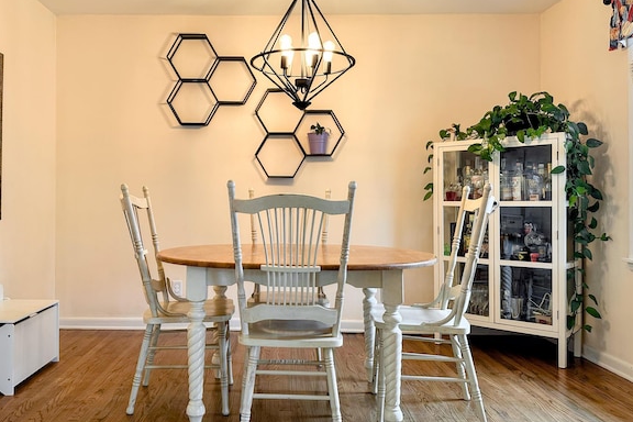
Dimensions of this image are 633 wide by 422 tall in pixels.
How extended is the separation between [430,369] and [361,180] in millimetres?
1474

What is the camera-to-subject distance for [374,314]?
2092mm

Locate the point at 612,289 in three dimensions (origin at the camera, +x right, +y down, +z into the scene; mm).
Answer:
(1757, 467, 2800)

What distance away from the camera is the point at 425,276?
3.59 meters

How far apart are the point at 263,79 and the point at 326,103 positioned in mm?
515

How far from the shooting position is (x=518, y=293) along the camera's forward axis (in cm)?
303

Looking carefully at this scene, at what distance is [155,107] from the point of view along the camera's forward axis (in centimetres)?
354

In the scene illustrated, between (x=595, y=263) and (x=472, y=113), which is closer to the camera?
(x=595, y=263)

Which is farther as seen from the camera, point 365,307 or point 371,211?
point 371,211

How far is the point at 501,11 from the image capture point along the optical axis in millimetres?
3555

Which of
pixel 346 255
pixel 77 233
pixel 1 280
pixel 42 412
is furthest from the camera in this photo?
pixel 77 233

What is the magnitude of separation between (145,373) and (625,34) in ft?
10.3

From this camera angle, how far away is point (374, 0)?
3.35 m

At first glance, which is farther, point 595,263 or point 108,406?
point 595,263

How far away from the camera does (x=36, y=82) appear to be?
328cm

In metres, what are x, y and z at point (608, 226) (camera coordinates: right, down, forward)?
(1.75, 0.10, 2.84)

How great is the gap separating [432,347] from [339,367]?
0.78 meters

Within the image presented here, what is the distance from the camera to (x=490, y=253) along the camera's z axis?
306cm

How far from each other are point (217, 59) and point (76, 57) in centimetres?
108

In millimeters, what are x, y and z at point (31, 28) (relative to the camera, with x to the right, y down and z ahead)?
(-1977, -1268, 3209)

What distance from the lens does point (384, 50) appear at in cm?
359

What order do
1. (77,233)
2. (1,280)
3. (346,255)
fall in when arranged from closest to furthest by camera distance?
(346,255) < (1,280) < (77,233)

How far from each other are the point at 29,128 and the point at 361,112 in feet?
7.75
